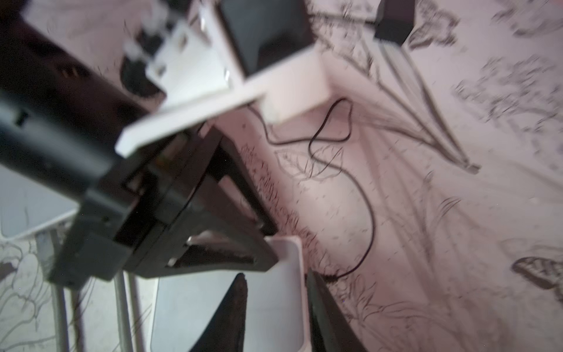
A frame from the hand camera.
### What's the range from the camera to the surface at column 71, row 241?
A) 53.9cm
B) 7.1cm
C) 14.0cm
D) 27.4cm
B

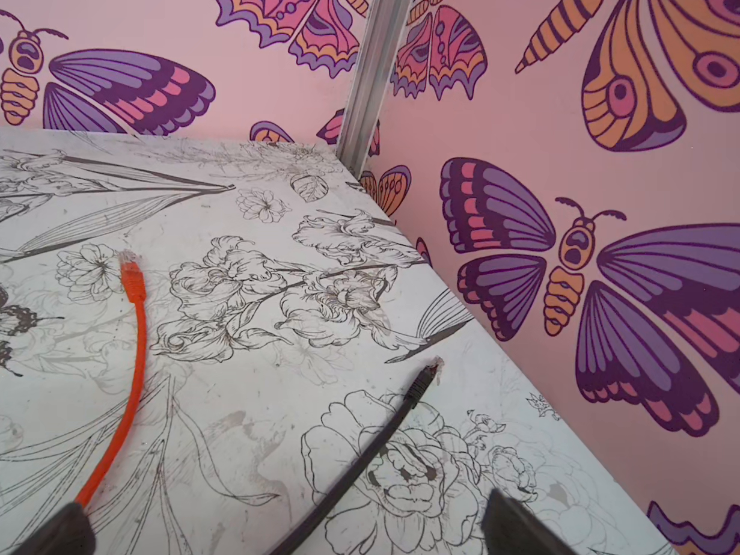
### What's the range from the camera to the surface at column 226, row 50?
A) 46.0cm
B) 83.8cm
A

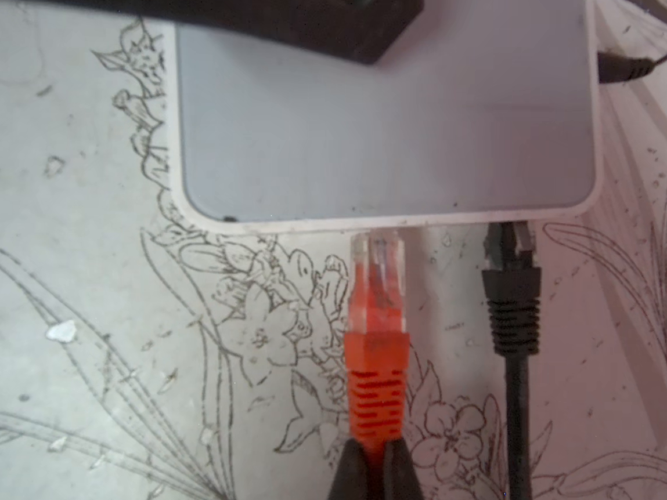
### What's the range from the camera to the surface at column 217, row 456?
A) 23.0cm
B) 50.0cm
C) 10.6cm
C

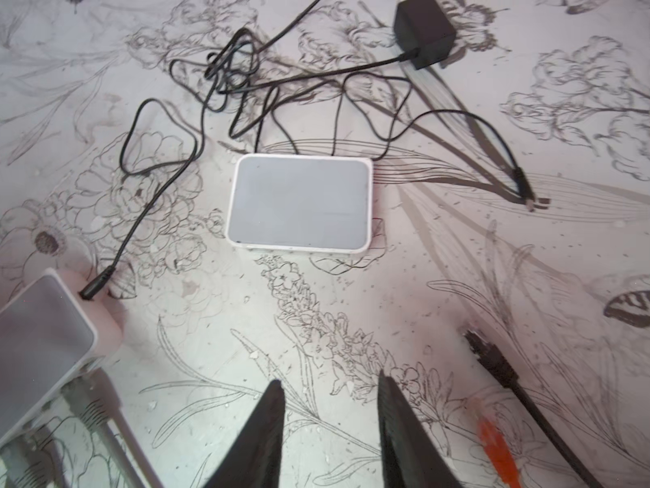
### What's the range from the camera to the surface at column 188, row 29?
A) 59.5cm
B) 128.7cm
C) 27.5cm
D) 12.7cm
C

